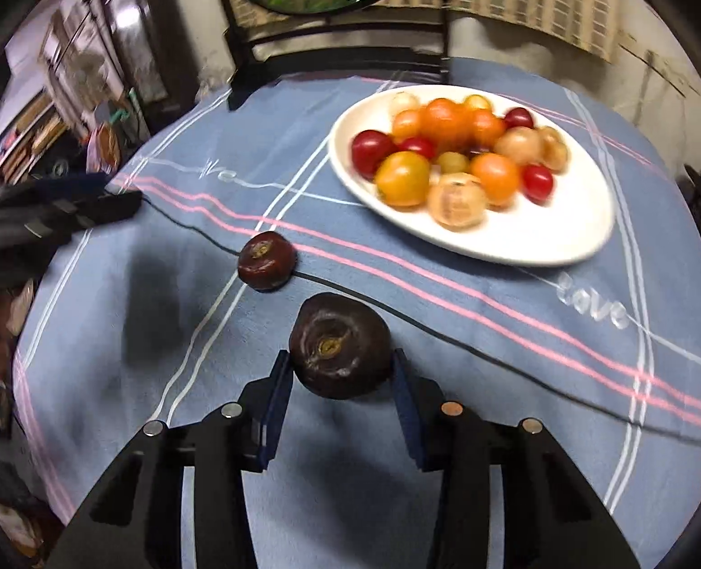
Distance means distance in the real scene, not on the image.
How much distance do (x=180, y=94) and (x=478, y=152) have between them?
158.0 centimetres

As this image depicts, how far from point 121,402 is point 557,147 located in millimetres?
430

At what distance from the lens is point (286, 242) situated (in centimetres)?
18.3

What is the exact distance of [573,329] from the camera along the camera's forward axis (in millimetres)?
136

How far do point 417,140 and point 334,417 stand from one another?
20.3 centimetres

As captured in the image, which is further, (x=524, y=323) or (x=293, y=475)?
(x=524, y=323)

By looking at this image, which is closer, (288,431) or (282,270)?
(288,431)

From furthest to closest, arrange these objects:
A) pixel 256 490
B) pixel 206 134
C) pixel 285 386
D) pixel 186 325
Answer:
pixel 206 134
pixel 186 325
pixel 256 490
pixel 285 386

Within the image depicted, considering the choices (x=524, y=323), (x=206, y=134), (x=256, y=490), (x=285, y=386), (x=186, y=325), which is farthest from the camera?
(x=206, y=134)

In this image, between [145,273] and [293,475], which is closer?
[293,475]

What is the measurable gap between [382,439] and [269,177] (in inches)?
9.22

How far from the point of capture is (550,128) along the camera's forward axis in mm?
185

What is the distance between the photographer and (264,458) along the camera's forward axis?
62 millimetres

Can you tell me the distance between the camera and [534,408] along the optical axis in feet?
0.40

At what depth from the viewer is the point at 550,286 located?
15.3 centimetres

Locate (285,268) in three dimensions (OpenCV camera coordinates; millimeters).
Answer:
(-42, -11, 176)

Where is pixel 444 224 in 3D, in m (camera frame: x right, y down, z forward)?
(0.063, -0.040, 0.176)

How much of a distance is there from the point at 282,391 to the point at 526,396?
0.428 ft

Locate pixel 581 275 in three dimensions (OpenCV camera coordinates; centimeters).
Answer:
(16.9, -0.7, 15.1)

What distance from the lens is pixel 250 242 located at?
0.18 meters

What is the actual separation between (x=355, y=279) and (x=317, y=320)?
0.07 m

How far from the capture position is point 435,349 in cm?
14.8

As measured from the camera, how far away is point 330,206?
212mm
